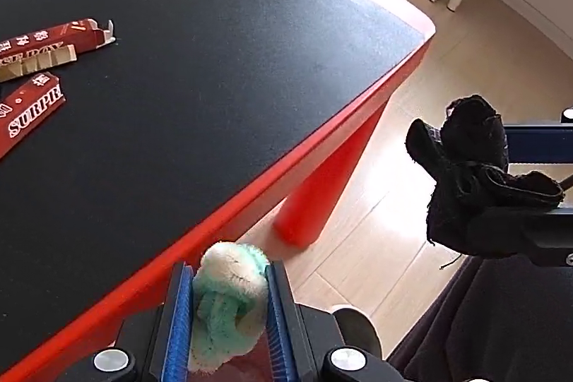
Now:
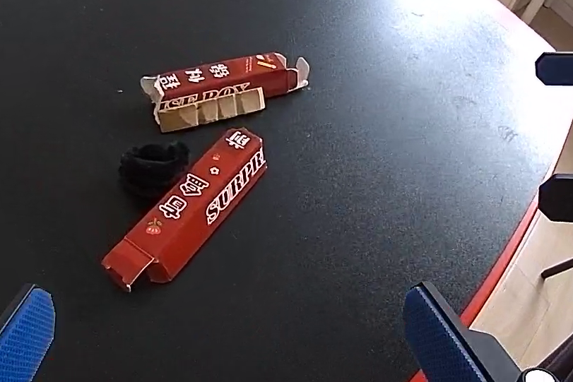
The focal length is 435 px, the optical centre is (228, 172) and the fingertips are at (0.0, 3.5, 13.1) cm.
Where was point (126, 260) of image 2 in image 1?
out of view
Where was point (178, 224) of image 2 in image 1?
out of view
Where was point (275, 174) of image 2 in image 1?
[73, 105]
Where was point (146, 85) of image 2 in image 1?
out of view
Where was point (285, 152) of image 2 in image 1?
[86, 89]
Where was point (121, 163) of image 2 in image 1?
out of view
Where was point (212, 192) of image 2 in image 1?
[13, 115]
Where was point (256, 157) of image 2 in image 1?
[53, 91]
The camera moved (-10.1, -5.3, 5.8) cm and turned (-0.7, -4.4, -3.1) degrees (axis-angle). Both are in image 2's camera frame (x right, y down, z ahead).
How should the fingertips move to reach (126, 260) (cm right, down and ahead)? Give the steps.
Same point in image 1: out of view, so can't triangulate
Depth ≈ 16.7 cm
Right of the camera = (x − centre x) × depth ÷ focal length = (126 − 228) × 16.7 ÷ 435 = -3.9 cm
Down from the camera = (y − centre y) × depth ÷ focal length = (260 − 172) × 16.7 ÷ 435 = 3.4 cm
From the fingertips = (right, down, depth) − fingertips = (-3.9, 3.4, 16.7) − (0.0, 3.5, 13.1) = (-3.9, -0.1, 3.6) cm
Between the fingers? no
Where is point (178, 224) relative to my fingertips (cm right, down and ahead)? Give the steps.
Same point in image 1: out of view, so can't triangulate
Depth ≈ 17.9 cm
Right of the camera = (x − centre x) × depth ÷ focal length = (178 − 228) × 17.9 ÷ 435 = -2.1 cm
Down from the camera = (y − centre y) × depth ÷ focal length = (224 − 172) × 17.9 ÷ 435 = 2.1 cm
From the fingertips = (right, down, depth) − fingertips = (-2.1, 2.1, 17.9) − (0.0, 3.5, 13.1) = (-2.1, -1.4, 4.8) cm
Between the fingers? no
